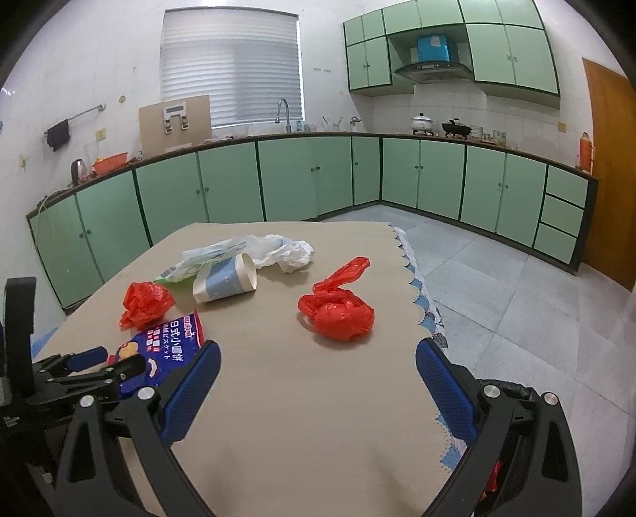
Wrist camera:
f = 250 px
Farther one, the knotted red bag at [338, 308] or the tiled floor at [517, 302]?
The tiled floor
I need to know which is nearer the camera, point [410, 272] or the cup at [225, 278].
The cup at [225, 278]
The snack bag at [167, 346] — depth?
Approx. 21.0 centimetres
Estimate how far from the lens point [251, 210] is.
Approx. 173.5 centimetres
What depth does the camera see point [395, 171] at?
Approx. 226.5 centimetres
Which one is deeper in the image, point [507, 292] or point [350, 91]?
Point [350, 91]
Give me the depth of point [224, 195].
Approx. 156.4 centimetres
